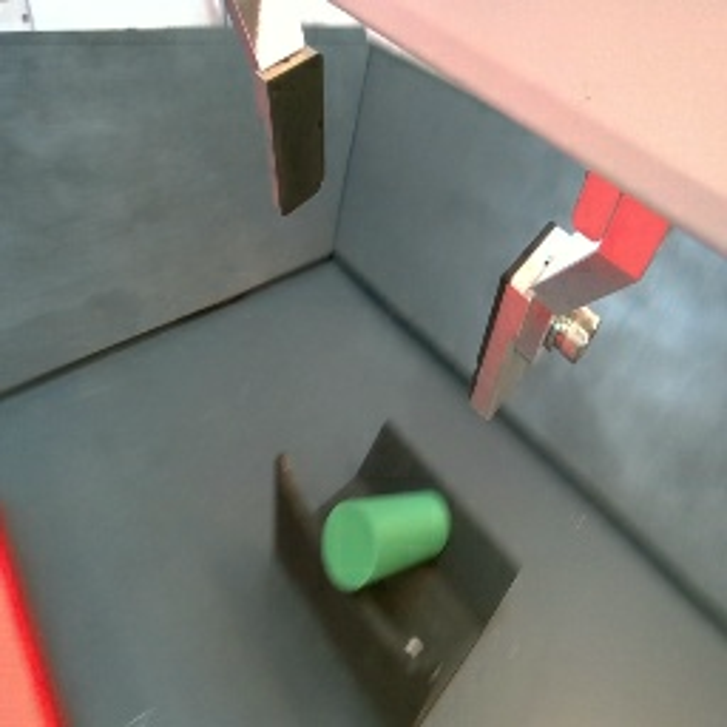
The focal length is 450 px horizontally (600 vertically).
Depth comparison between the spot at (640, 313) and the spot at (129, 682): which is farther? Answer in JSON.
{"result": "spot at (640, 313)"}

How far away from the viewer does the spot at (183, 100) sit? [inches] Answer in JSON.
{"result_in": 17}

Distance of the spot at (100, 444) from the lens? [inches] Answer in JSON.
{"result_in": 13}

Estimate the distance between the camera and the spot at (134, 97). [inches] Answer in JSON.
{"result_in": 16}

